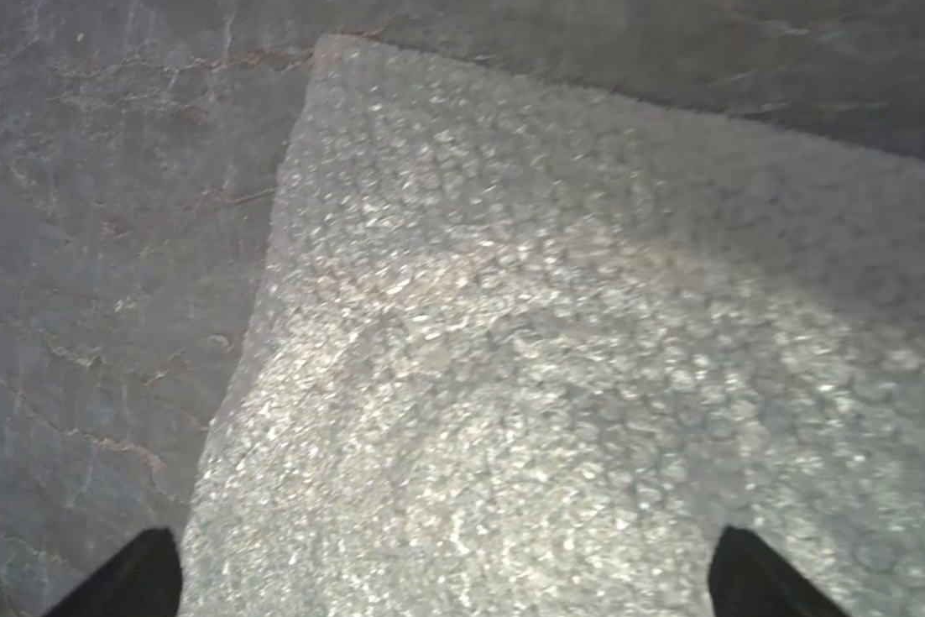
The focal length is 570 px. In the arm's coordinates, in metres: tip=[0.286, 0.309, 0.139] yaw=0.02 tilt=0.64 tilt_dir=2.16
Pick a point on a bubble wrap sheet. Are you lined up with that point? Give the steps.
Bubble wrap sheet: pixel (590, 410)
Spot straight below the gripper: (568, 413)
Gap right in the image ≈ 0.008 m
Gap up in the image ≈ 0.002 m
Image right, in the arm's axes = (cos(yaw), sin(yaw)) = (cos(0.02), sin(0.02)) = (1.000, 0.020)
Image up, in the arm's axes = (-sin(yaw), cos(yaw)) = (-0.020, 1.000)
Move = gap right × image right + gap up × image up = 0.008 × (1.000, 0.020) + 0.002 × (-0.020, 1.000) = (0.008, 0.002) m
Goal = tip + move = (0.286, 0.309) + (0.008, 0.002) = (0.294, 0.311) m
Length of the move = √(0.008² + 0.002²) = 0.008 m
Lined up (within 0.02 m)? 0.008 < 0.02, so yes
